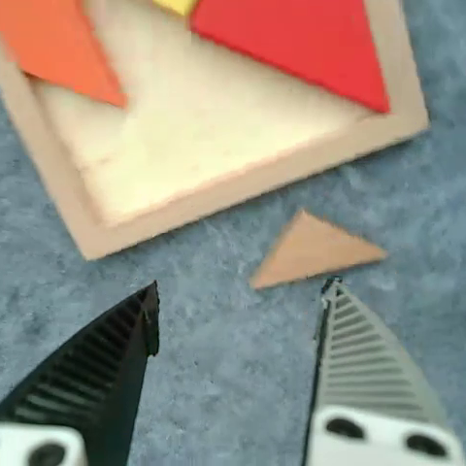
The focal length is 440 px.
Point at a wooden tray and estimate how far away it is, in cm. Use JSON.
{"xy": [56, 184], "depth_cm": 15.0}
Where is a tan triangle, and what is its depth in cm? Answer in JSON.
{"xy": [316, 251], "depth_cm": 15.2}
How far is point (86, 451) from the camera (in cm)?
7.4
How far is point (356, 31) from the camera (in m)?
0.129
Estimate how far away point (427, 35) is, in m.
0.137
